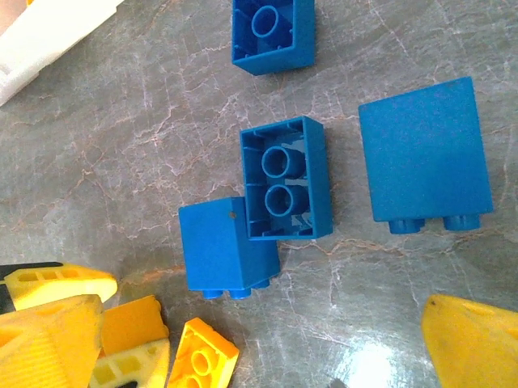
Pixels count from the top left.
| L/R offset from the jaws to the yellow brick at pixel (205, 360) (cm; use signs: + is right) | -3.0 |
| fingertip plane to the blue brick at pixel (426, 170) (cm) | 1.7 |
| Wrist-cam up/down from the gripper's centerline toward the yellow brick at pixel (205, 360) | down |
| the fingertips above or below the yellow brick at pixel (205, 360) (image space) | above |
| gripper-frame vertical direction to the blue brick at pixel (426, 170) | up |
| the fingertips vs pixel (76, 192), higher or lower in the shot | lower |
